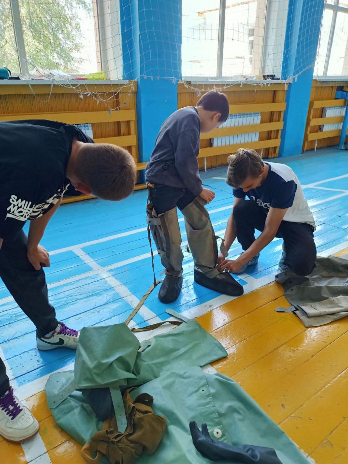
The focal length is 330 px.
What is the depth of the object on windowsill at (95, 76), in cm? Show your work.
Edges: (85, 75), (106, 75)
Physical size ≈ 25.1 cm
Size in the image = 106 - 85 = 21 px
Depth = focal length * physical size / size in the image = 330 * 25.1 / 21 = 394.4 cm
